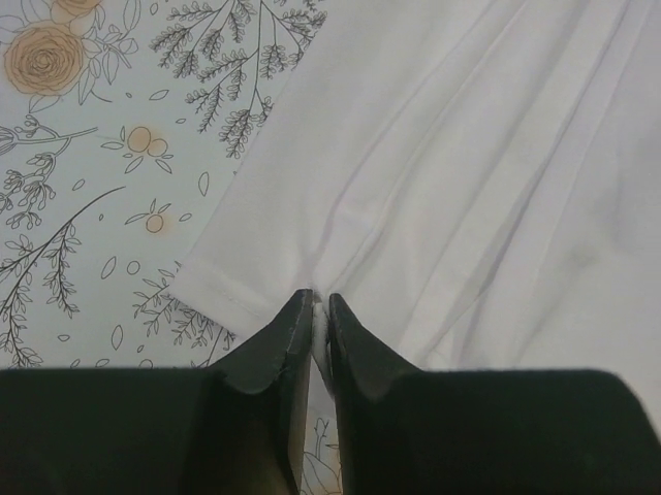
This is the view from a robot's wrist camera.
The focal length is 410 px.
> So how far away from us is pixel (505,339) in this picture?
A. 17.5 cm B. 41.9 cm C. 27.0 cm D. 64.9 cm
A
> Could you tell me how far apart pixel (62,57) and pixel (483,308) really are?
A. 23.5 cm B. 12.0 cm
A
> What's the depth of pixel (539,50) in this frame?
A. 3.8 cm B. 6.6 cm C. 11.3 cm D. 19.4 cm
D
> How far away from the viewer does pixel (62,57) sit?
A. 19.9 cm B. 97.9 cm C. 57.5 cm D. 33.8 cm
A
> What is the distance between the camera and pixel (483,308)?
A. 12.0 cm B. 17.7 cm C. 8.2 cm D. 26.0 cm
B
